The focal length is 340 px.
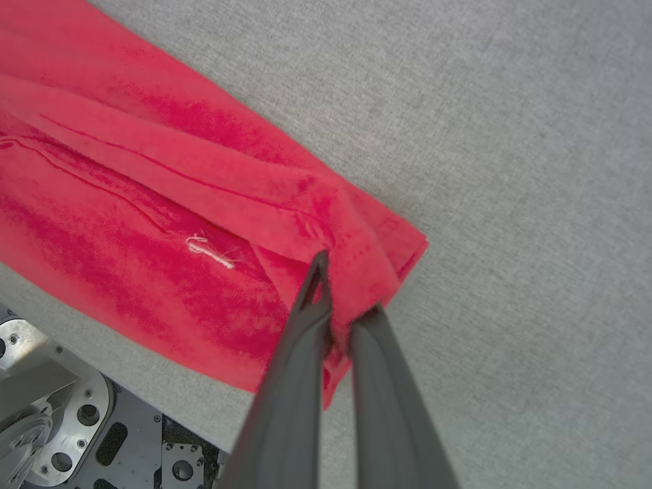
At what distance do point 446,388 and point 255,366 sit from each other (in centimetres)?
9.8

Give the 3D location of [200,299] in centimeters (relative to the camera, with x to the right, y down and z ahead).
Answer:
(-6.3, 2.8, 16.8)

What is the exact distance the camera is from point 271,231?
0.157m

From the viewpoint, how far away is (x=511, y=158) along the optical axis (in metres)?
0.162

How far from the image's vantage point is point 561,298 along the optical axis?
0.164 m

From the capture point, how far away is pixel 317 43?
0.533 ft

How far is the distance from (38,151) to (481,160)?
0.731 ft

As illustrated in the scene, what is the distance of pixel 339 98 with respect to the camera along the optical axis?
16.3 centimetres

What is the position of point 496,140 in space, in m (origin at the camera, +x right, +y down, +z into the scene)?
(0.084, -0.051, 0.162)

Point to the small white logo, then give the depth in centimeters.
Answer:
(208, 248), 16.6 centimeters

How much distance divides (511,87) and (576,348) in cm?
13.5

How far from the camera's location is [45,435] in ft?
1.172

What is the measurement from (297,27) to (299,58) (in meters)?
0.016

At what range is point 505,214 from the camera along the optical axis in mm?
163

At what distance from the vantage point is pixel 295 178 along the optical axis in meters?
0.151
